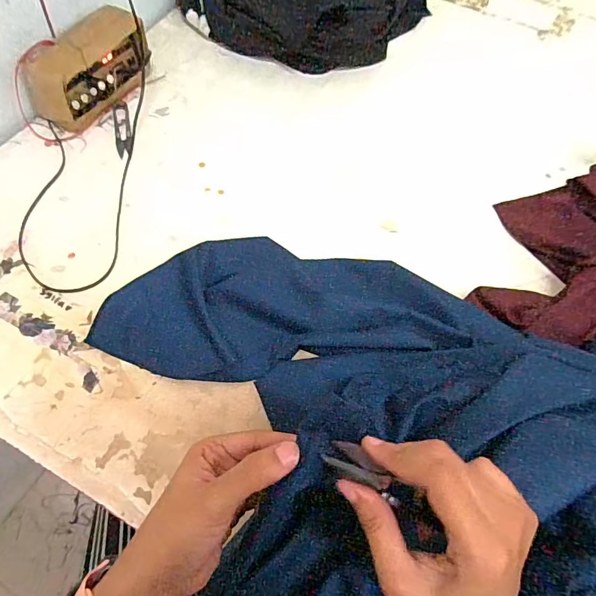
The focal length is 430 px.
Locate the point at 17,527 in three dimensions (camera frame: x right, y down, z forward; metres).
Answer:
(-0.688, 0.564, 0.941)

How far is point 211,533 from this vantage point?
227 millimetres

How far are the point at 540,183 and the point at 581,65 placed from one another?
319 millimetres

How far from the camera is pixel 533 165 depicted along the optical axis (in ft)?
2.241

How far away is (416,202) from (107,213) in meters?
0.406

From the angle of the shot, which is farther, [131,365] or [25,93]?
[25,93]

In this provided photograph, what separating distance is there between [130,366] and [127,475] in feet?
0.371

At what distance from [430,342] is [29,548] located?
43.33 inches

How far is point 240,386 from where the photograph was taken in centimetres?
44.0

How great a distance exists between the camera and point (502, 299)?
49.8 cm

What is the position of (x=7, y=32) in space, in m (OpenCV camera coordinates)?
(-0.374, -0.336, 0.551)

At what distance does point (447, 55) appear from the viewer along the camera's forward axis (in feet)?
2.645

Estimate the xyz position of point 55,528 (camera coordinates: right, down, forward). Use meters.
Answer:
(-0.604, 0.575, 0.959)

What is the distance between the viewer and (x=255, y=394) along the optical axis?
0.436 meters

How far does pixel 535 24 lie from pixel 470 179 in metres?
0.431

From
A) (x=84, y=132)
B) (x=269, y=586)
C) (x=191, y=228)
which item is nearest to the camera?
(x=269, y=586)

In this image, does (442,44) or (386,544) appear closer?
(386,544)

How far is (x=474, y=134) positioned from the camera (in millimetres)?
716

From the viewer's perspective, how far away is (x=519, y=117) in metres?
0.739

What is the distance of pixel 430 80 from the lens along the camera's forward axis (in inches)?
30.40

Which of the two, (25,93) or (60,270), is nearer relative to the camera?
(60,270)

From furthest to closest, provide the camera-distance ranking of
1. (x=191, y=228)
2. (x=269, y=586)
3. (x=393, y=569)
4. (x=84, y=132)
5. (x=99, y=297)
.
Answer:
1. (x=84, y=132)
2. (x=191, y=228)
3. (x=99, y=297)
4. (x=269, y=586)
5. (x=393, y=569)

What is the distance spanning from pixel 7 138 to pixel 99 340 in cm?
36.2
